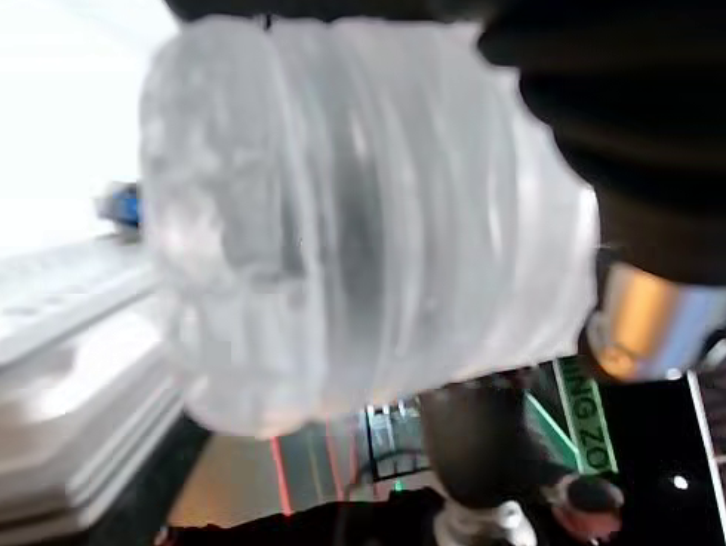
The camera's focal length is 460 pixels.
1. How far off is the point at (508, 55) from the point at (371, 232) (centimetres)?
about 4.5 cm
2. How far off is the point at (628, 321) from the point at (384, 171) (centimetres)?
about 6.3 cm
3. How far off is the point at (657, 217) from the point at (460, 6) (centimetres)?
about 4.7 cm
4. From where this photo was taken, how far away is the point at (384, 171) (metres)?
about 0.102 m
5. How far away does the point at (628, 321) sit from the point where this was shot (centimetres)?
about 9.9 cm
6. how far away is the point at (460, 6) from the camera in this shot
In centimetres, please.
about 7.2 cm
